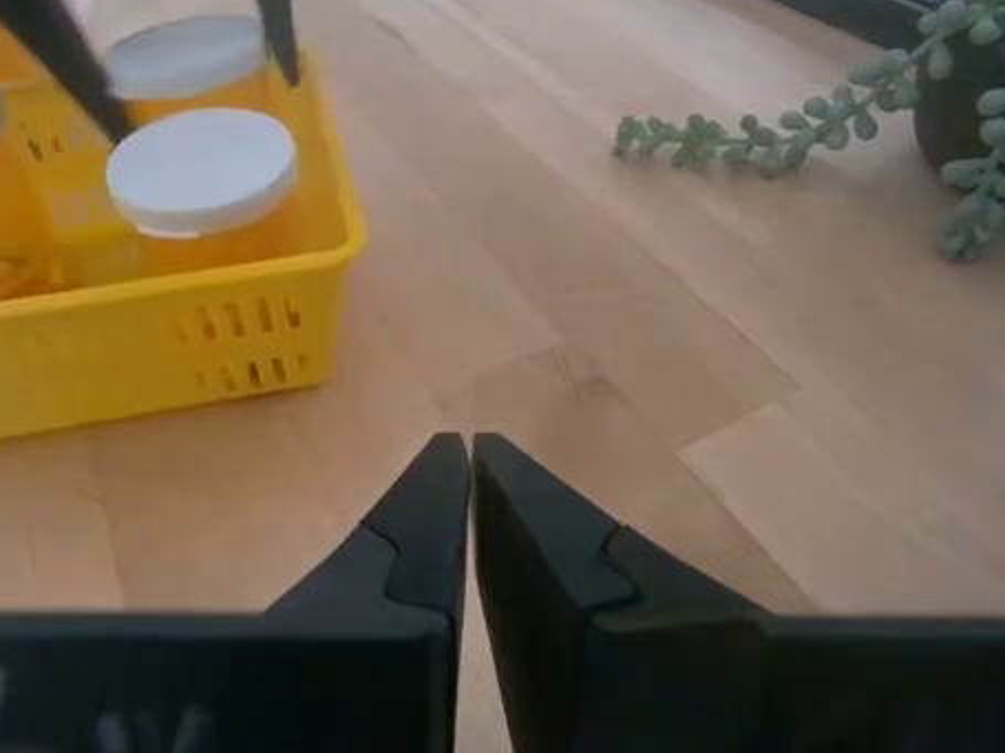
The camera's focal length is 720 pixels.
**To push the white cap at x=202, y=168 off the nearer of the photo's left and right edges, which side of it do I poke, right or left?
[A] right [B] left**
[A] right

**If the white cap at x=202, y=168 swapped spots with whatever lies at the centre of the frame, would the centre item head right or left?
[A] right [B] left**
[B] left

